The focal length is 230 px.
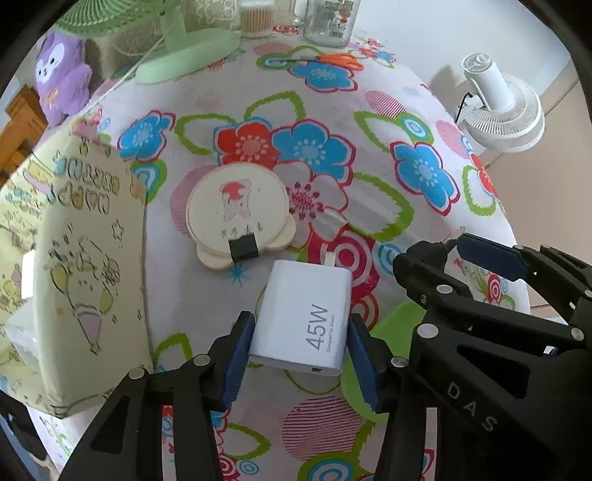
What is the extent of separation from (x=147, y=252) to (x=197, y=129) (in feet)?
0.406

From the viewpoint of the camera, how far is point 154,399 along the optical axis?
5.9 cm

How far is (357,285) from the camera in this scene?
0.153 m

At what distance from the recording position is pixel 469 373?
1.61 inches

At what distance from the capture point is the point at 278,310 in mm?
105

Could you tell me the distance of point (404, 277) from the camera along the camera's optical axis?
0.116 m

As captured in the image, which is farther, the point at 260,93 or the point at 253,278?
the point at 260,93

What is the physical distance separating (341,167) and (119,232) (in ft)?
0.569

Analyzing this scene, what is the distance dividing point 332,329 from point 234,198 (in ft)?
0.357

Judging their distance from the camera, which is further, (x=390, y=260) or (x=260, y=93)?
(x=260, y=93)

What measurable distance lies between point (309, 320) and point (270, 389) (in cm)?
6.8

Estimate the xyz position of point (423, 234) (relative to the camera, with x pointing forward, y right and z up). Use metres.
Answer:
(0.168, 0.103, 0.020)

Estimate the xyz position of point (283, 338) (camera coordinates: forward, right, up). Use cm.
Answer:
(10.0, -0.7, -3.7)

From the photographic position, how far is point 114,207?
0.106 m

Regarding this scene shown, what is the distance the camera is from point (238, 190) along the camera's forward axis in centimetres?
15.3

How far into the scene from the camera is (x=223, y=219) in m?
0.147

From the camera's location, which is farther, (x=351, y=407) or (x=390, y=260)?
(x=390, y=260)
